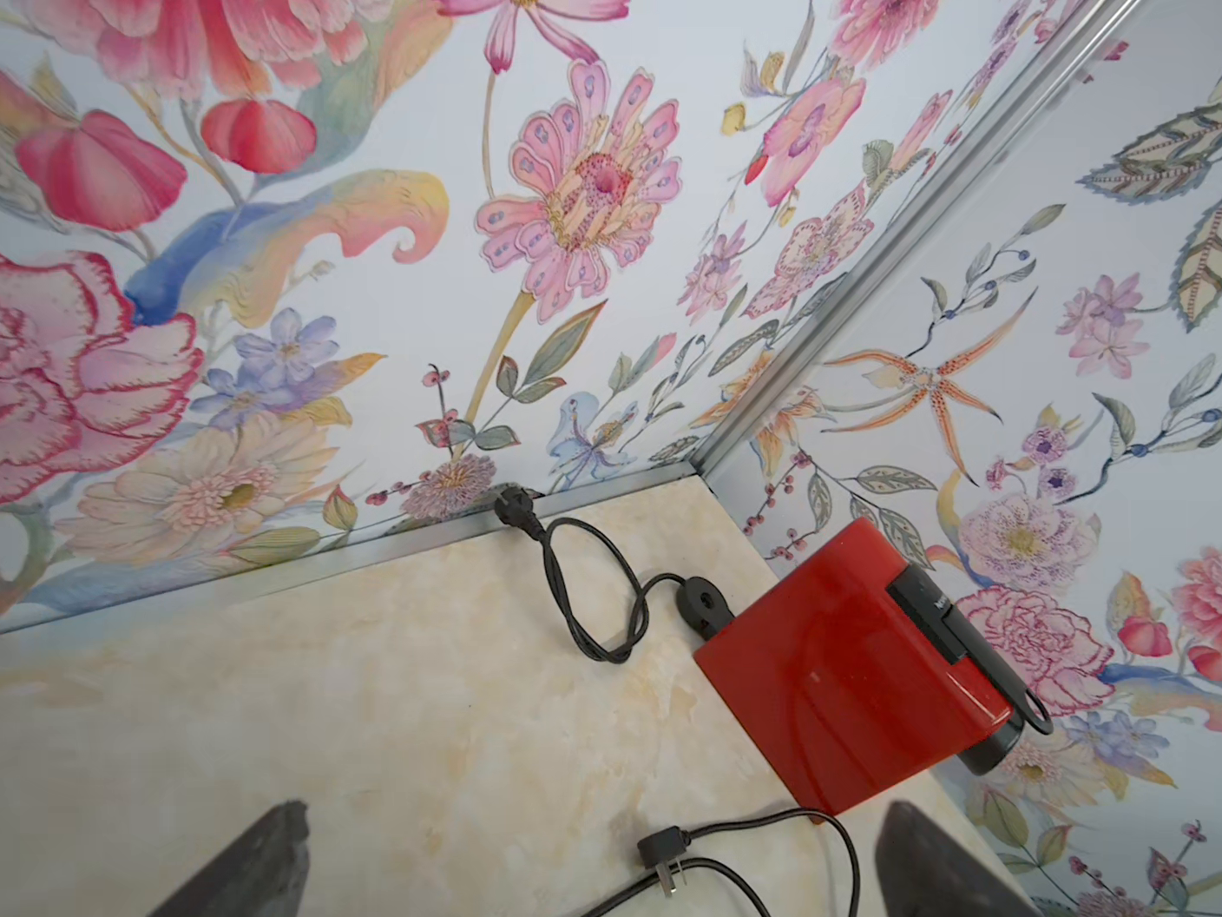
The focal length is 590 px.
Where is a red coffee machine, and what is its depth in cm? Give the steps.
Pixel: (860, 678)
Endpoints: (775, 770), (964, 616)
Span in the image = sqrt((964 - 775)^2 + (770 - 616)^2) = 244 px
True span ≈ 21.2 cm
Distance = focal length * true span / span in the image = 590 * 21.2 / 244 = 51.3 cm
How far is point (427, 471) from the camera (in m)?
0.464
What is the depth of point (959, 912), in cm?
7.6
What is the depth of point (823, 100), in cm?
41.8
